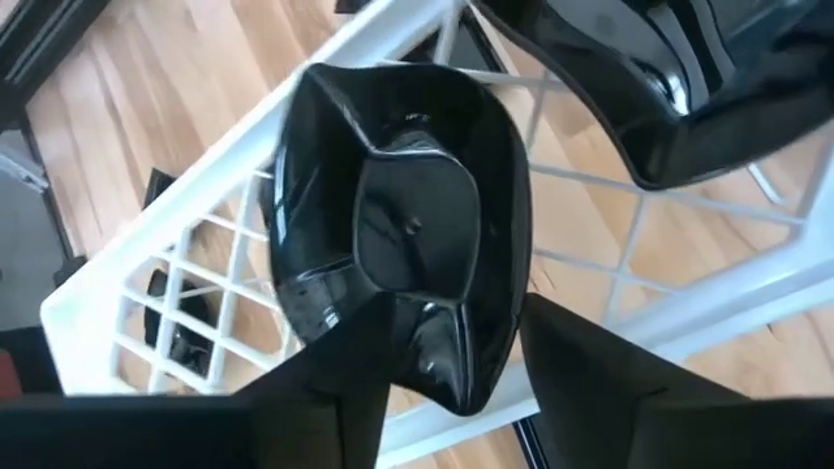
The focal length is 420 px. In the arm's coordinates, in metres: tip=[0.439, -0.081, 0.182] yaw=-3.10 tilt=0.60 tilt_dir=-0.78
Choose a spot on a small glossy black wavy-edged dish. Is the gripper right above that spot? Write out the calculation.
Small glossy black wavy-edged dish: pixel (396, 282)
Going straight down, the gripper lands at: (460, 308)
Gap right in the picture: about -0.015 m
Gap up in the picture: about 0.007 m
Picture right, in the arm's axes = (cos(yaw), sin(yaw)) = (cos(-3.10), sin(-3.10)) = (-0.999, -0.042)
Picture up, in the arm's axes = (-sin(yaw), cos(yaw)) = (0.042, -0.999)
Move = gap right * picture right + gap up * picture up = -0.015 * (-0.999, -0.042) + 0.007 * (0.042, -0.999) = (0.015, -0.006) m
Target = tip + move = (0.439, -0.081) + (0.015, -0.006) = (0.454, -0.087) m
Distance to move = sqrt(0.015^2 + (-0.006)^2) = 0.016 m
Lined up (within 0.02 m)? 0.016 < 0.02, so yes
